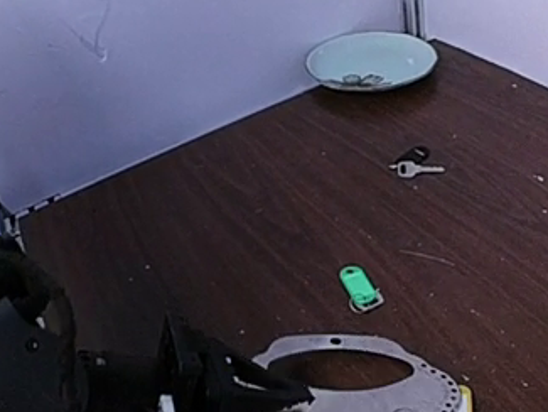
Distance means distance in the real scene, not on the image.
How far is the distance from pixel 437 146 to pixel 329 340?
11.97 inches

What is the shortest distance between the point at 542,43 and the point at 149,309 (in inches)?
24.02

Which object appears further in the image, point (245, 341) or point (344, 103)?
point (344, 103)

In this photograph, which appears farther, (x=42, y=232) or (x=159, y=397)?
(x=42, y=232)

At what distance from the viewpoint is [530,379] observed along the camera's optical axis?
40.6 centimetres

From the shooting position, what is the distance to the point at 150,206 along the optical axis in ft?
2.18

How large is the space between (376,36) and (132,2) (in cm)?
39.1

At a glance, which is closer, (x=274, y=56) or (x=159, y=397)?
(x=159, y=397)

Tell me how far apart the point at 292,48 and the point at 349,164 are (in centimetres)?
28.8

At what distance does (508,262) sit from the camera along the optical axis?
0.50 metres

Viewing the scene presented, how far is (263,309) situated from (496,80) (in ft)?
1.61

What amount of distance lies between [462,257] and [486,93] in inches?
12.44

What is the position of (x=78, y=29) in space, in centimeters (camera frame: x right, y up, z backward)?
(-25.4, 22.6, -68.8)

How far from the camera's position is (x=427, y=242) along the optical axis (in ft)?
1.79

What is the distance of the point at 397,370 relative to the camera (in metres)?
0.44

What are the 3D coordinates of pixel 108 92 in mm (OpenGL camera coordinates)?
(-226, 154, -753)

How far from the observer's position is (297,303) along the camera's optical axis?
0.52 metres

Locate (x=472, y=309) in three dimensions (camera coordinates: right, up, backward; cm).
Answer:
(17.1, -9.1, -47.1)

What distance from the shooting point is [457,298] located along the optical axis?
48.5 cm

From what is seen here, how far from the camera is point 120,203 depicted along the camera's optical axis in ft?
2.22

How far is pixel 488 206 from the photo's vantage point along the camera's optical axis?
56.6 cm

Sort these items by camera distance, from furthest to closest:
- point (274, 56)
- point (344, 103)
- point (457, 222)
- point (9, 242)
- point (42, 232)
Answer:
point (274, 56), point (344, 103), point (42, 232), point (457, 222), point (9, 242)

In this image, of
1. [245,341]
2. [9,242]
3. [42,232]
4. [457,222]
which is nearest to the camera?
[9,242]
